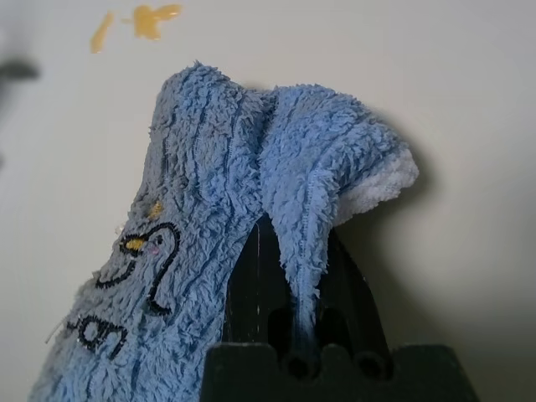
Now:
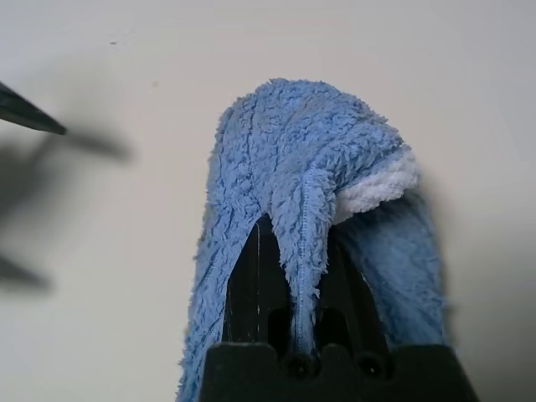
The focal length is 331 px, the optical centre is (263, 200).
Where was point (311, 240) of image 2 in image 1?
moved
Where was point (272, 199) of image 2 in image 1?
moved
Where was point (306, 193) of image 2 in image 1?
moved
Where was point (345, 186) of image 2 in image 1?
moved
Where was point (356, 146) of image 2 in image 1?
moved
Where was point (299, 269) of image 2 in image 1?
moved
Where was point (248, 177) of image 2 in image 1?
moved
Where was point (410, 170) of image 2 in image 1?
moved
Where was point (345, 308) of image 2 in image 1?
on the gripper
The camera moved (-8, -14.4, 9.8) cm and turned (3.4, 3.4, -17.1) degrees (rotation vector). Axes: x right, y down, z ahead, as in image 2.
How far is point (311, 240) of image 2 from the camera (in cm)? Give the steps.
In image 1: it moved, so can't triangulate
Depth by eye ≈ 8.8 cm
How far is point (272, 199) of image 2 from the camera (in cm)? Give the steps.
In image 1: it moved, so can't triangulate
Depth by eye ≈ 10.4 cm
